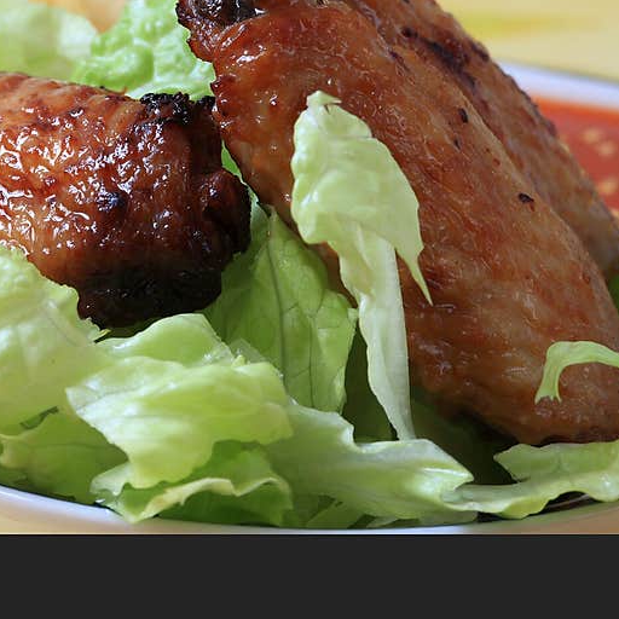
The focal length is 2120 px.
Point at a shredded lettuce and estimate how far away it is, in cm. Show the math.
Pixel: (362, 235)
Opposite edges: (323, 92), (412, 435)
Size in the image = sqrt((412 - 323)**2 + (435 - 92)**2) = 354 px
Physical size ~ 5.0 cm
Distance = focal length * physical size / size in the image = 2120 * 5.0 / 354 = 29.9 cm
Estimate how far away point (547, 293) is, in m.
0.317
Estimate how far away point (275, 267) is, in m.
0.318
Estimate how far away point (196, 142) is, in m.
0.319
